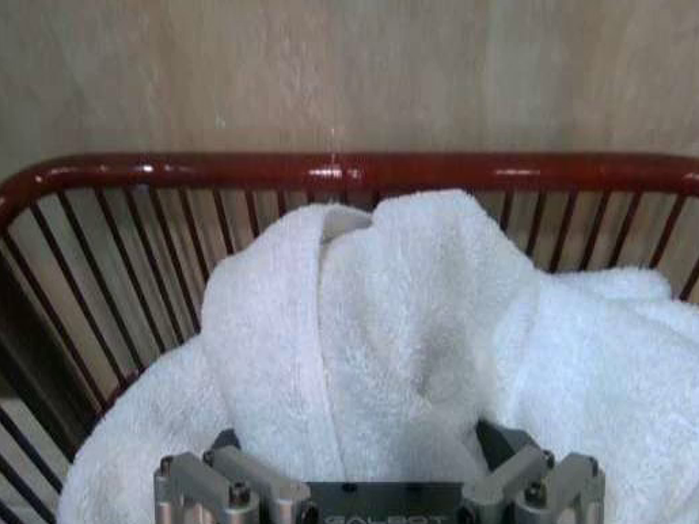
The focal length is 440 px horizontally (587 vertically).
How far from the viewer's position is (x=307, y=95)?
0.743 ft

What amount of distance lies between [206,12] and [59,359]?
252 mm

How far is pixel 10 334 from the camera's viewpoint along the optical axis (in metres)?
0.322

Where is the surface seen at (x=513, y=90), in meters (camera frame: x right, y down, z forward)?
(0.081, -0.063, 0.219)

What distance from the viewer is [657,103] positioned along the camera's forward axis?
0.218m

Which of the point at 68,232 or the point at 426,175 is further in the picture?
the point at 68,232

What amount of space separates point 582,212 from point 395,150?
0.334 feet

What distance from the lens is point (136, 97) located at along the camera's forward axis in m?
0.232

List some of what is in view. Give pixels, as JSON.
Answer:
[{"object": "white cloth", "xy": [413, 322]}]

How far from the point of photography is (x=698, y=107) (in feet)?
0.713

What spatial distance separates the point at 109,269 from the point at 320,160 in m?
0.160

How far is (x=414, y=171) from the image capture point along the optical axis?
0.227 m

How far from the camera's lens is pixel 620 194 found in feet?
0.732

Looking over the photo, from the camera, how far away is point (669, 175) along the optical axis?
211 millimetres

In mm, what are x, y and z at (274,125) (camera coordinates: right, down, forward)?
(-40, -54, 236)

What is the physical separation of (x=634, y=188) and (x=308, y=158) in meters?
0.165

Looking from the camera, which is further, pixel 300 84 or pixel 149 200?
pixel 149 200

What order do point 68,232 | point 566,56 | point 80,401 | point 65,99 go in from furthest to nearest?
1. point 80,401
2. point 68,232
3. point 65,99
4. point 566,56
